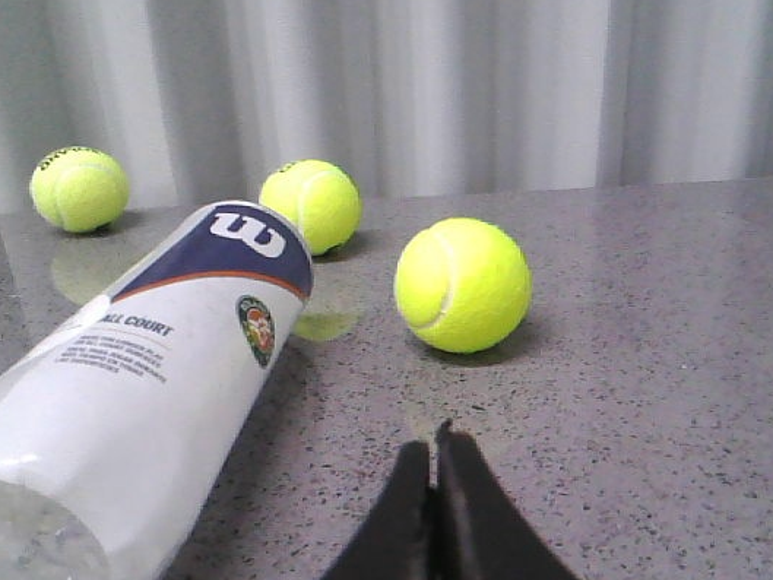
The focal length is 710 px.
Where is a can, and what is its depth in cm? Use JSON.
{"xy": [124, 428], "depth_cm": 19.3}
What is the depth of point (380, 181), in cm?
66.2
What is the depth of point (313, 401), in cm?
31.2
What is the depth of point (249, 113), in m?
0.63
